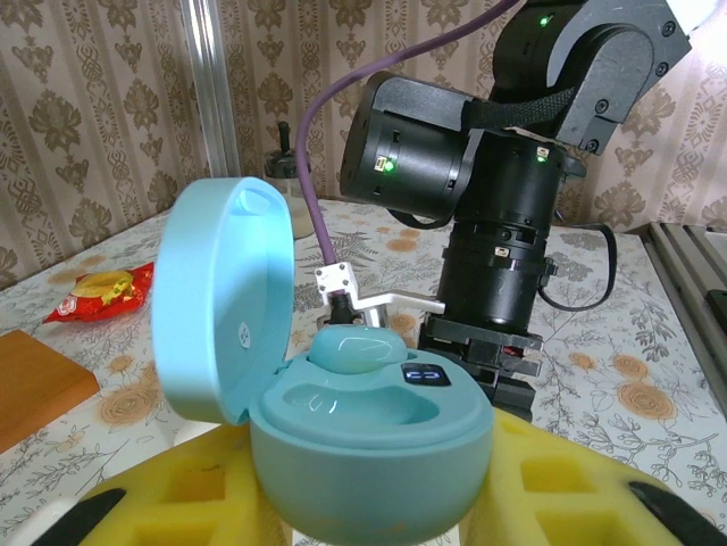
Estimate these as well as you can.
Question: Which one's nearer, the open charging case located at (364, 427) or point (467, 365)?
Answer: The open charging case located at (364, 427)

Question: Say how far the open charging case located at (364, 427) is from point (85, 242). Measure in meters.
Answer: 0.672 m

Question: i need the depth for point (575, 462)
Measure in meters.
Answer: 0.066 m

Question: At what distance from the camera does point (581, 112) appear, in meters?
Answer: 0.205 m

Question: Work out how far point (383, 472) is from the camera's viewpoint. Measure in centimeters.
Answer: 5.4 cm

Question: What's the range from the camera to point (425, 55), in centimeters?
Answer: 64.7 cm

